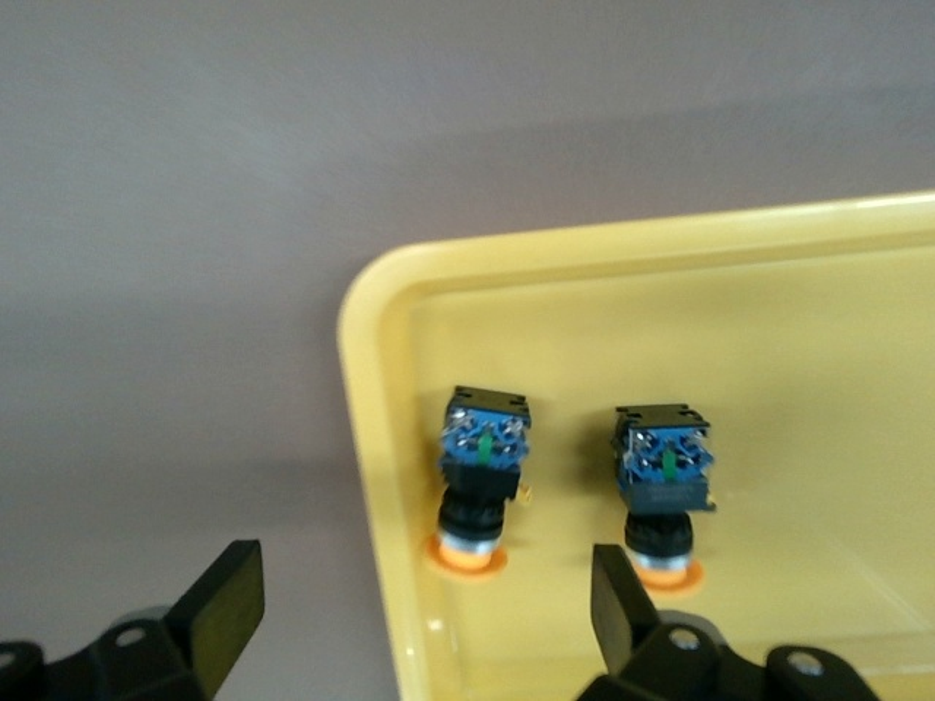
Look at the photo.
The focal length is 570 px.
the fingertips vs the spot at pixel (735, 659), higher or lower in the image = higher
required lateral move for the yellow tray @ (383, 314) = left
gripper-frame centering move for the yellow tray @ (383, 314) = left: 23 mm, up: 68 mm
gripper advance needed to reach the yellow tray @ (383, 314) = 64 mm
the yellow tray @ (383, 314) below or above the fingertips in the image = above
